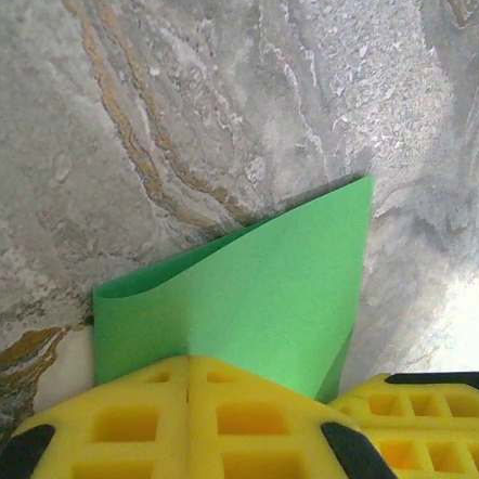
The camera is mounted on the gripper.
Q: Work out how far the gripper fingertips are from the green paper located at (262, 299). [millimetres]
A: Roughly 28 mm
